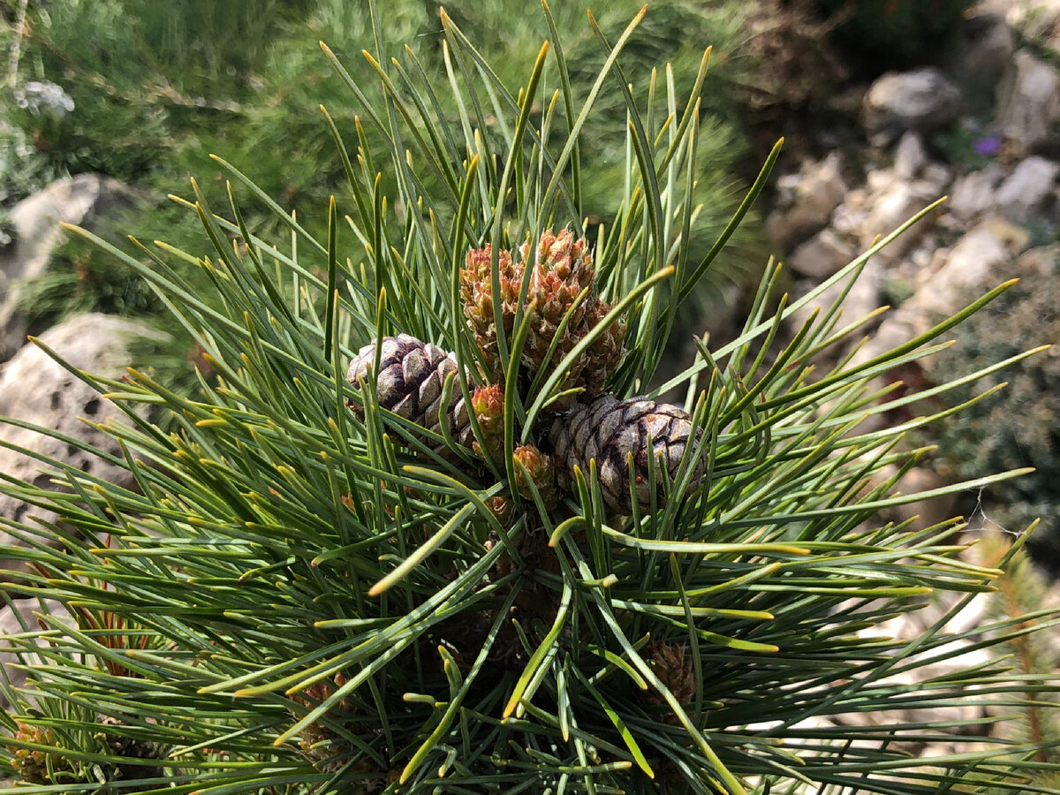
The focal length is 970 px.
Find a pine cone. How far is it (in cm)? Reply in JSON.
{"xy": [619, 441], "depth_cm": 16.1}
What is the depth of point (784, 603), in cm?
19.7
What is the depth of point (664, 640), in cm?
17.8
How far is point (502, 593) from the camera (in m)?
0.18
